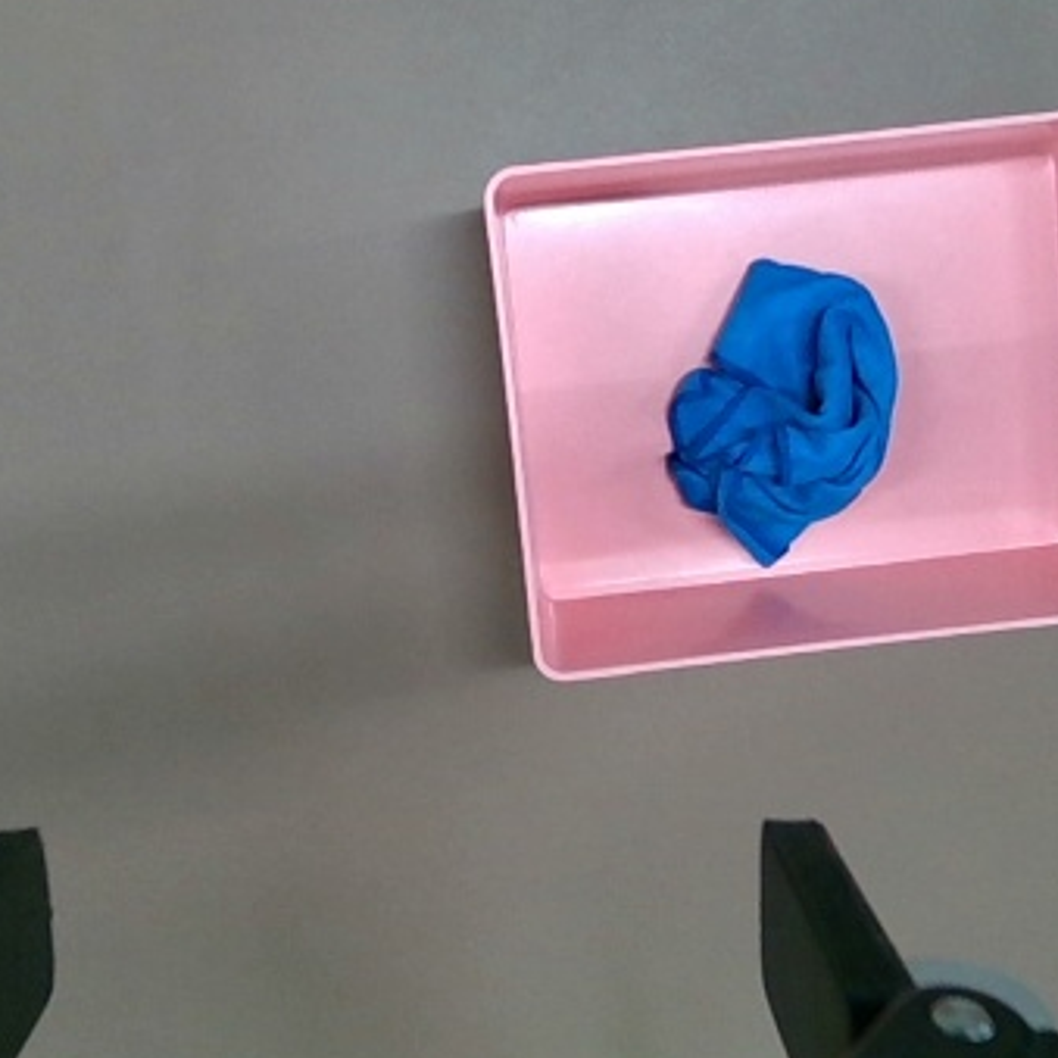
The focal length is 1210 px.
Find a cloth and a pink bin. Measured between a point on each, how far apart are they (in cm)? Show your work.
Cloth: pixel (778, 426), depth ≈ 61.8 cm
Pink bin: pixel (1015, 244), depth ≈ 65.1 cm
Difference across the image ≈ 16.8 cm
Depth difference = 65.1 − 61.8 = 3.3 cm
Straight-line distance = √(difference across the image² + depth difference²) = √(16.8² + 3.3²) = 17.1 cm
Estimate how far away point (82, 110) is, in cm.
63.7
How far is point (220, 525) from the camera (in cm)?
66.4
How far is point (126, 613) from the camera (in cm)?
66.8
